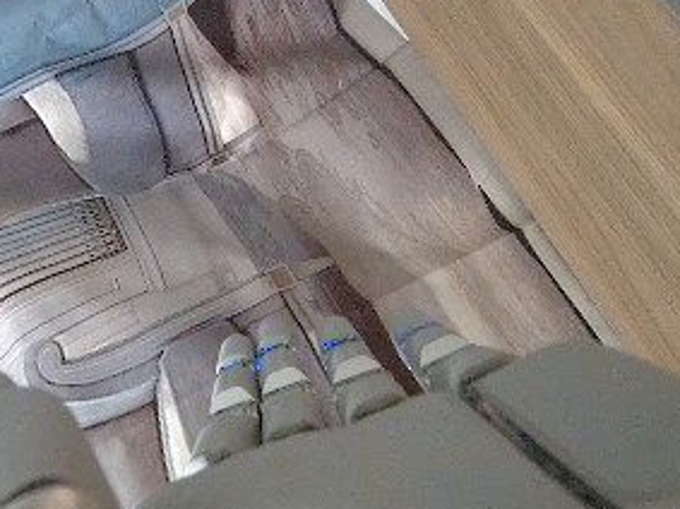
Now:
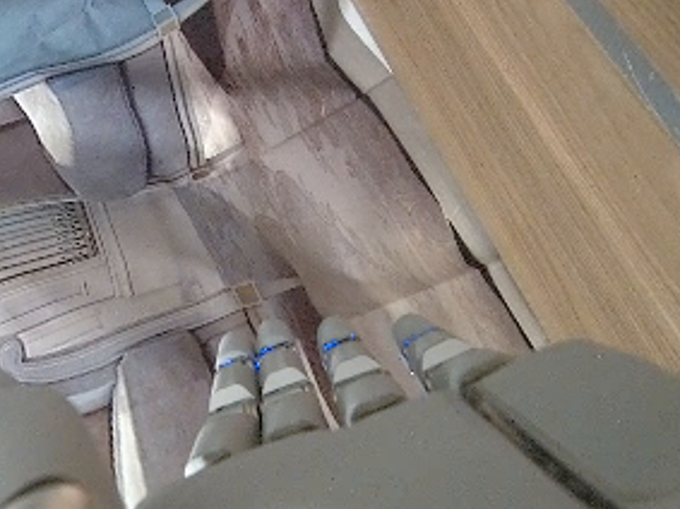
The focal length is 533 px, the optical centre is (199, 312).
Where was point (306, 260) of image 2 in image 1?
[336, 238]
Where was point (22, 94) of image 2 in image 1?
[32, 93]
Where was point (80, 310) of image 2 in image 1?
[115, 308]
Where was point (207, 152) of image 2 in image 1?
[225, 136]
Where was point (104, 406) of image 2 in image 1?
[149, 402]
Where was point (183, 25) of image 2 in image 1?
[191, 8]
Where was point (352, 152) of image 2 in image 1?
[373, 123]
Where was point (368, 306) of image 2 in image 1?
[405, 279]
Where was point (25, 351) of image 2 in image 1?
[64, 353]
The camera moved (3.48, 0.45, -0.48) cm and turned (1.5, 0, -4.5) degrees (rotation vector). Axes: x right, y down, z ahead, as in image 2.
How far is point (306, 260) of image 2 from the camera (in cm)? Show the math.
In image 1: (336, 238)
Lens distortion: small
Without the rotation = (336, 238) rotated by (-1.5, 0, 4.5) degrees = (340, 263)
Disparity in x = 340 - 306 = 34 px
Pixels from centre = 340 - 199 = 141 px
Depth = (focal length * move right - pixels from centre * move ahead) / disparity = (533 * 3.48 - 141 * (-0.48)) / 34 = (1854.84 - (-67.68)) / 34 = 1922.52 / 34 = 56.5 cm
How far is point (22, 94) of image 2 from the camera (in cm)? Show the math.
In image 1: (32, 93)
Lens distortion: small, but non-square pixels can throw off triangulation
Depth by eye ≈ 67.5 cm
